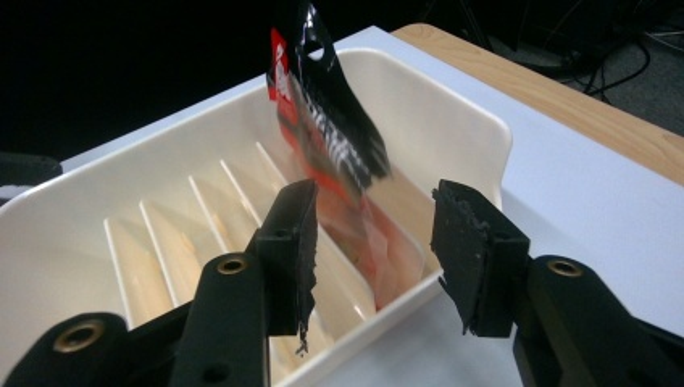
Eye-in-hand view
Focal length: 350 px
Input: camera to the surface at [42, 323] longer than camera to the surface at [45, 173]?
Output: no
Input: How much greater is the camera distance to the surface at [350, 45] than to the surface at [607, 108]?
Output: Around 92 mm deeper.
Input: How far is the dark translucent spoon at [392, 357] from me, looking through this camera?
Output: I can't tell, because I don't see any dark translucent spoon.
